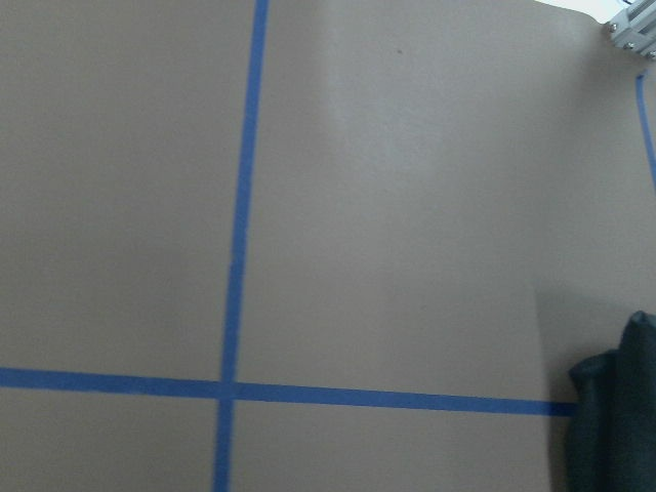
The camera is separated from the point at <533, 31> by forty-eight centimetres.
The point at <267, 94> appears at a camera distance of thirty-seven centimetres.
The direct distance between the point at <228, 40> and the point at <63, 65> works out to twelve centimetres.
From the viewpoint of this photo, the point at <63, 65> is thirty-three centimetres away.
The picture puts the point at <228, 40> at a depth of thirty-eight centimetres.
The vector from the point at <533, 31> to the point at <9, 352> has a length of fifty-two centimetres.
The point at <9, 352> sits twenty-seven centimetres from the camera.
